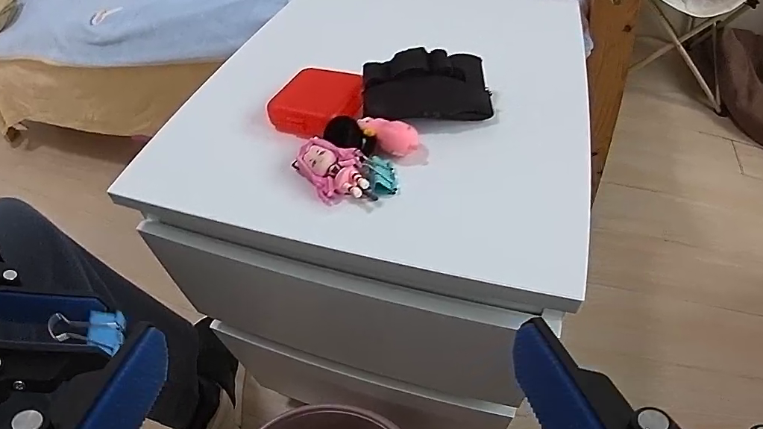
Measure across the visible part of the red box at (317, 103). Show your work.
Real span: about 7.1 cm
Edges: (268, 103), (361, 103)
Span in pixels = 361 - 268 = 93 px
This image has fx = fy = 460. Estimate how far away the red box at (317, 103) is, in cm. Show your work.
Distance from the camera = focal length * real span / span in pixels = 460 * 7.1 / 93 = 35.1 cm
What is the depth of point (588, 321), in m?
0.672
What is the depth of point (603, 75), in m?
0.498
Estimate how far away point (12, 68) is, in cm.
106.3
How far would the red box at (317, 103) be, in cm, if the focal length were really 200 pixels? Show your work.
Distance from the camera = focal length * real span / span in pixels = 200 * 7.1 / 93 = 15.3 cm
